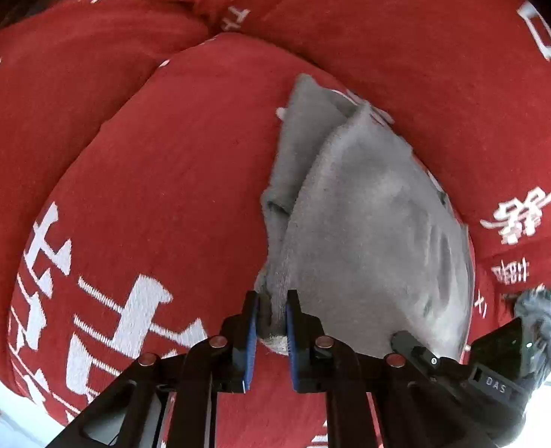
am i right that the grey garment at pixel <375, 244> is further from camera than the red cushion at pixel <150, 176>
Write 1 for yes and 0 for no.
1
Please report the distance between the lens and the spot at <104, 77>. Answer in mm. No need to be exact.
~156 millimetres
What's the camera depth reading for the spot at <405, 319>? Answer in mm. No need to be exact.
~203 millimetres
